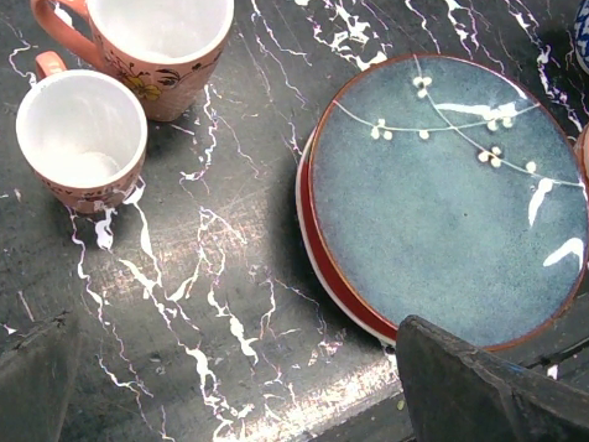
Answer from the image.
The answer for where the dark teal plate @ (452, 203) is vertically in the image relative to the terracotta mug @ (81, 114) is down.
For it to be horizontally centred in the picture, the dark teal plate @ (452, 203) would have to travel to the left.
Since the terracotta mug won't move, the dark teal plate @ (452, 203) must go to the left in the image to meet it.
